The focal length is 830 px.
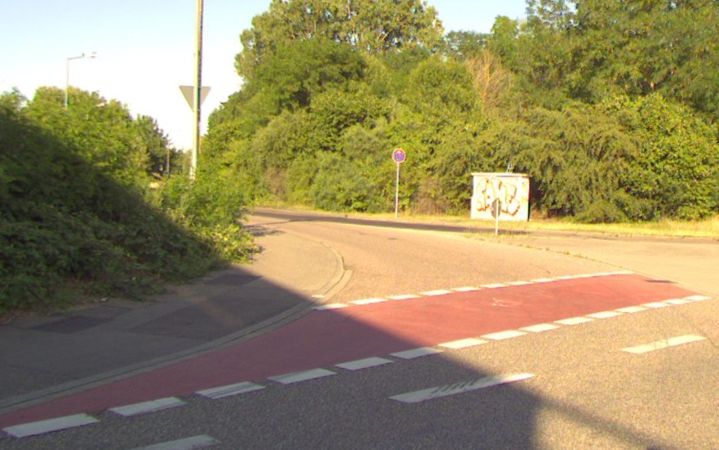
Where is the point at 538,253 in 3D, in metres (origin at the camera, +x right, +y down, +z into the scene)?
(4.25, 0.62, 19.28)

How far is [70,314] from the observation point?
9.61 m

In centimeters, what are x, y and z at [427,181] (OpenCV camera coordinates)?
(338, -201, 4014)

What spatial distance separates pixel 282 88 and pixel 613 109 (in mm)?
22089

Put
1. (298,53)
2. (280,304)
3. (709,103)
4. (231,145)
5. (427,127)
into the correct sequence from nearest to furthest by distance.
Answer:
(280,304)
(709,103)
(427,127)
(298,53)
(231,145)

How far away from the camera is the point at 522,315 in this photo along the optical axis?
10048mm

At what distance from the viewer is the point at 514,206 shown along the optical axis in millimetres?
36270

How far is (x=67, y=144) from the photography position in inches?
521

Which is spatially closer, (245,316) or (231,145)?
(245,316)

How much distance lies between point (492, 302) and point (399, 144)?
25593 millimetres

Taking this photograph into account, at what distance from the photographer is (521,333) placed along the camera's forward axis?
8.85 meters

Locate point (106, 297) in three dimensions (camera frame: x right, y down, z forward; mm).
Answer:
(-3078, 844, 10508)

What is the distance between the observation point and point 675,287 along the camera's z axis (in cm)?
1316

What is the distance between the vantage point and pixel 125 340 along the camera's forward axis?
329 inches

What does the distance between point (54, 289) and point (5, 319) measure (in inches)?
39.9

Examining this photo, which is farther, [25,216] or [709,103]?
[709,103]

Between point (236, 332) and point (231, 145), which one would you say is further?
point (231, 145)

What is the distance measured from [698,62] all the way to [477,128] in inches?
459

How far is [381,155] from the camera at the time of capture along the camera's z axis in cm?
4285

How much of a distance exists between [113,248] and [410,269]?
212 inches

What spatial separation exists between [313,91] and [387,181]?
12025 mm

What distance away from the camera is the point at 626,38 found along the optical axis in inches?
1970

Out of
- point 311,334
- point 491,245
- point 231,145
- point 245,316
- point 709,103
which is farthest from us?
point 231,145
